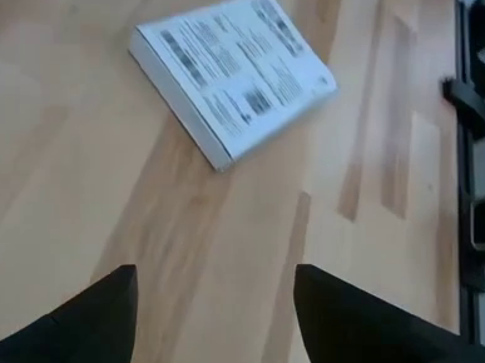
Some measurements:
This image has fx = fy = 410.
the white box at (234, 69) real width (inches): 3.3
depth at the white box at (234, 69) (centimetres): 22.6
